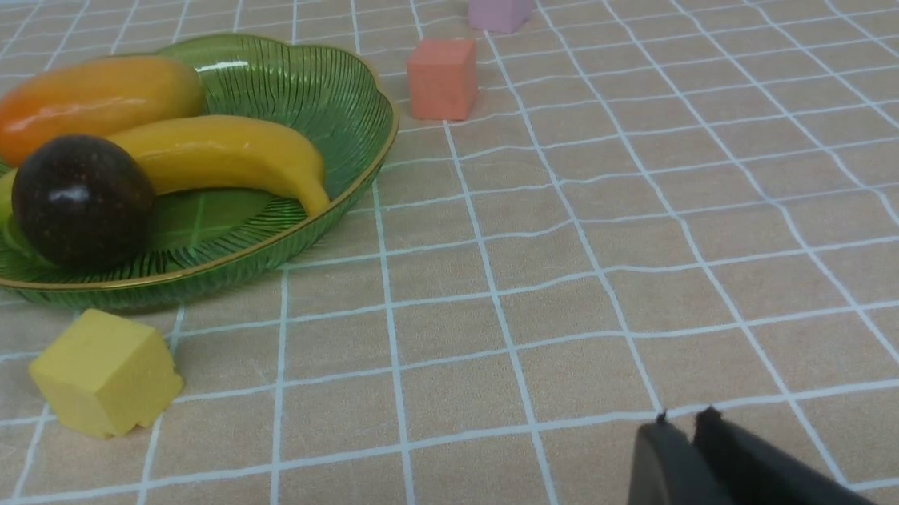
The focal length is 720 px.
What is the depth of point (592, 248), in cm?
34.6
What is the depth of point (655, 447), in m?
0.099
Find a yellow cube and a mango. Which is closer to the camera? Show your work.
Yellow cube: at (103, 373), depth ~ 26.3 cm
Mango: at (100, 97), depth ~ 38.5 cm
Compare the depths: 26.3 < 38.5
Closer: yellow cube
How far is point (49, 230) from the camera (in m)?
0.321
